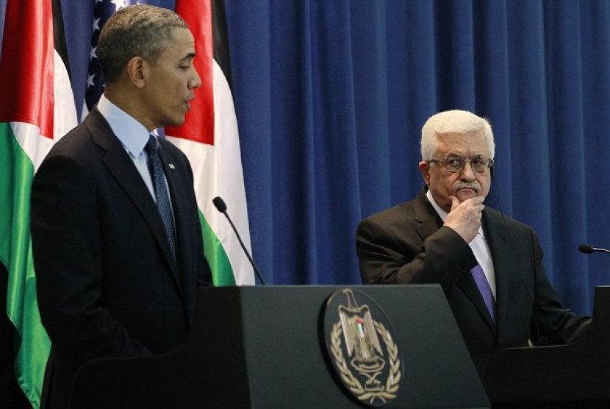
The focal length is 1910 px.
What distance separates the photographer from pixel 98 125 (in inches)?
192

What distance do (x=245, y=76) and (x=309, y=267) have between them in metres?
0.97

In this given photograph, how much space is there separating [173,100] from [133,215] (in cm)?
58

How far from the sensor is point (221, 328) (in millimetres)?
3580

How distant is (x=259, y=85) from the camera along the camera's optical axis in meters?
8.90

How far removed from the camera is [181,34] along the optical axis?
5180 mm

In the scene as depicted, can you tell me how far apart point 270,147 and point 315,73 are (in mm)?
786

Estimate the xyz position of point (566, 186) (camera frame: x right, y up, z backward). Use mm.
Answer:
(1470, 101, -10766)

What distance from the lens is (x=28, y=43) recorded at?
24.0 feet

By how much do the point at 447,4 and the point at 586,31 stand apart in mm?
1048

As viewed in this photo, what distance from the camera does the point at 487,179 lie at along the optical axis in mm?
6914

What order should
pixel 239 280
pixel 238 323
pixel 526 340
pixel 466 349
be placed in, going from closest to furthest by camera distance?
pixel 238 323 → pixel 466 349 → pixel 526 340 → pixel 239 280

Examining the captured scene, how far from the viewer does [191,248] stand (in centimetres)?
494

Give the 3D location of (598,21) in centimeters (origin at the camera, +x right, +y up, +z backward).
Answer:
(169, 105, -1104)

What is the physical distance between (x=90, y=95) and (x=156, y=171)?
2872 millimetres

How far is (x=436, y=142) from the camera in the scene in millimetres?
6898

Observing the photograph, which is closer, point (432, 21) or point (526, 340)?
point (526, 340)

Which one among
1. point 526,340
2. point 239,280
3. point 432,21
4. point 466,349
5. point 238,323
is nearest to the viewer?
point 238,323

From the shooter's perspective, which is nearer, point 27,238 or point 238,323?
point 238,323

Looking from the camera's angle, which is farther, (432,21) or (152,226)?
(432,21)

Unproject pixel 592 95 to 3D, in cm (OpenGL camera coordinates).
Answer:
(165, 63, -1100)

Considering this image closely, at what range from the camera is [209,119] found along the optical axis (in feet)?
27.0

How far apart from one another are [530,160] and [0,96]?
406 centimetres
